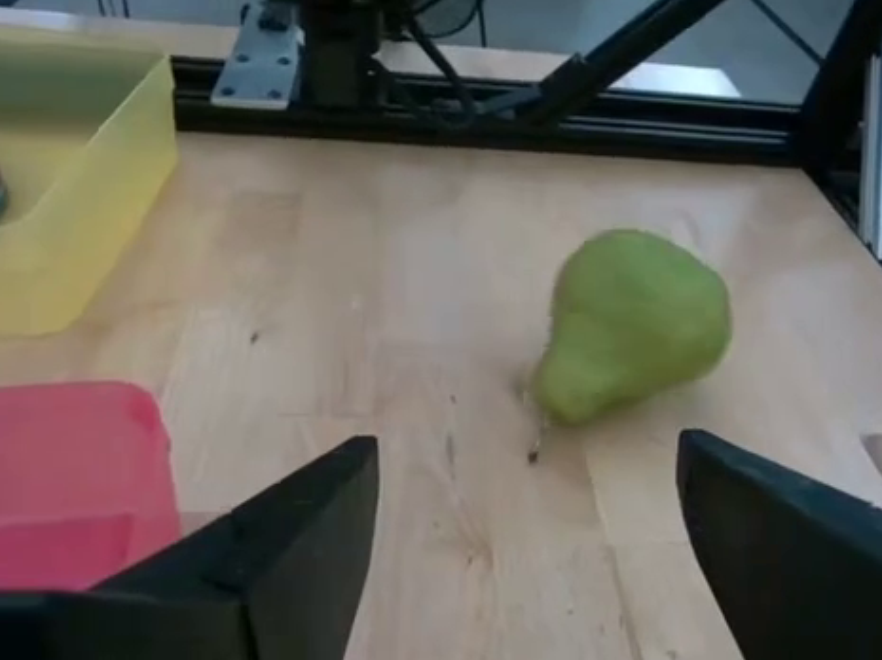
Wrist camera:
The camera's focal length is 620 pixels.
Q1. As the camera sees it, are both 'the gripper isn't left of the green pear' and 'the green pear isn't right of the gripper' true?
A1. No.

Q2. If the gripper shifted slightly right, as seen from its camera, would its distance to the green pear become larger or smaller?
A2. Smaller.

